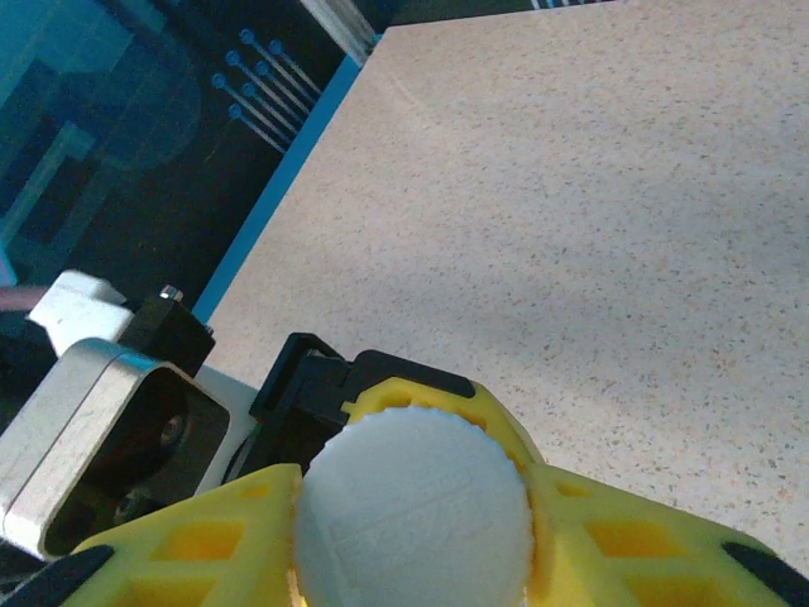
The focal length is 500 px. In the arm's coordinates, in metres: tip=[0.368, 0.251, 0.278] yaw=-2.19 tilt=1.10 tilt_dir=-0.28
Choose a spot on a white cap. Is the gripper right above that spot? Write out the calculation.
White cap: at (413, 512)
Going straight down, the gripper lands at: (413, 492)
Gap right in the picture ≈ 0.009 m
Gap up in the picture ≈ -0.007 m
Picture right, in the arm's axes = (cos(yaw), sin(yaw)) = (cos(-2.19), sin(-2.19)) = (-0.580, -0.814)
Picture up, in the arm's axes = (-sin(yaw), cos(yaw)) = (0.814, -0.580)
Move = gap right · picture right + gap up · picture up = 0.009 · (-0.580, -0.814) + (-0.007) · (0.814, -0.580) = (-0.011, -0.003) m
Goal = tip + move = (0.368, 0.251) + (-0.011, -0.003) = (0.357, 0.248) m
Distance to move = √((-0.011)² + (-0.003)²) = 0.011 m
Lined up (within 0.02 m)? 0.011 < 0.02, so yes
